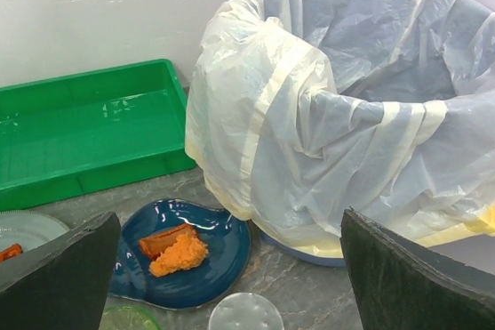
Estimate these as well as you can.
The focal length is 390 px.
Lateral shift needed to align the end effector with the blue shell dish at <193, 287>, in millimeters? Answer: 44 millimeters to the left, roughly.
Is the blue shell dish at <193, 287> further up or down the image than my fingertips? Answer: The blue shell dish at <193, 287> is further down in the image.
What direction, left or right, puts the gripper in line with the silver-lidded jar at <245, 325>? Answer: Right, as far as I can tell.
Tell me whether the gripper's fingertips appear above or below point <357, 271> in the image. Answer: In the image, the gripper's fingertips are above point <357, 271>.
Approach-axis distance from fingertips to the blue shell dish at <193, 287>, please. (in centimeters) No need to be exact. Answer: The blue shell dish at <193, 287>: 10 centimeters.
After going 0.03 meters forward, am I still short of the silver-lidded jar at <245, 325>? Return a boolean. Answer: false
